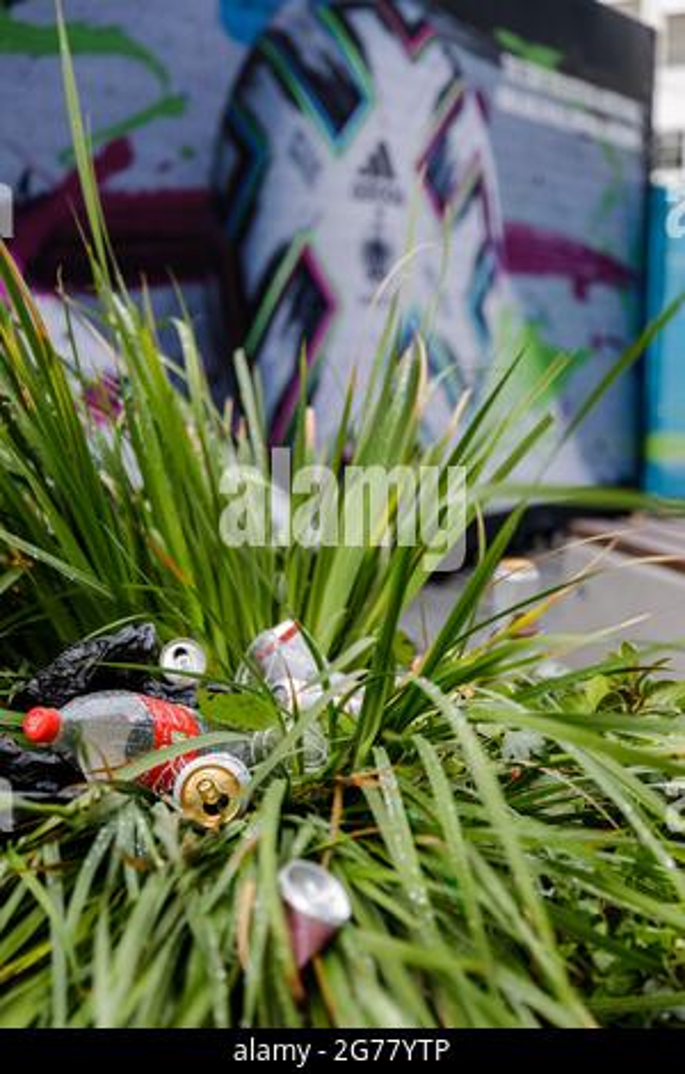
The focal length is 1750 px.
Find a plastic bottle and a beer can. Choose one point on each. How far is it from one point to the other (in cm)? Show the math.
Plastic bottle: pixel (115, 734), depth ≈ 158.2 cm
Beer can: pixel (311, 908), depth ≈ 130.5 cm
Gap in the image plane ≈ 20.7 cm
Depth gap = 158.2 − 130.5 = 27.7 cm
Total distance = √(gap in the image plane² + depth gap²) = √(20.7² + 27.7²) = 34.6 cm
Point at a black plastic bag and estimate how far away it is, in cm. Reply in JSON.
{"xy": [94, 668], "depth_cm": 161.8}
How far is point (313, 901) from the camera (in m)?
1.31
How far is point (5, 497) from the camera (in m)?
1.70
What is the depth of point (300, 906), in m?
1.30
